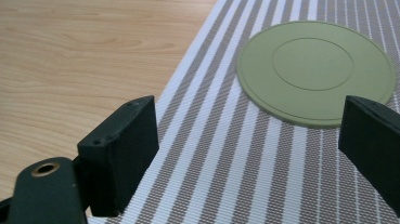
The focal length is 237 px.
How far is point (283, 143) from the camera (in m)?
0.200
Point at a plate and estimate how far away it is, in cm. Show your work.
Location: (315, 72)
Edge pixels: (237, 75), (394, 75)
Size in pixels = 394 - 237 = 157 px
Actual size ≈ 15.6 cm
Distance = focal length * actual size / size in pixels = 237 * 15.6 / 157 = 23.5 cm
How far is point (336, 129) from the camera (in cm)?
20.3
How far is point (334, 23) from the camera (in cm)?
30.2
